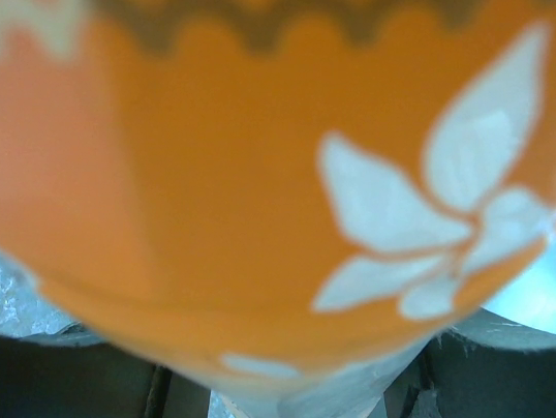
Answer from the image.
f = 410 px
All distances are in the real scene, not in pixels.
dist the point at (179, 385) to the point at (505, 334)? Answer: 6.8 cm
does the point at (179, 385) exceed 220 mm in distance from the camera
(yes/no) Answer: no
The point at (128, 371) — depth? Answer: 6.6 cm
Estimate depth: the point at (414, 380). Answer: 8.7 cm
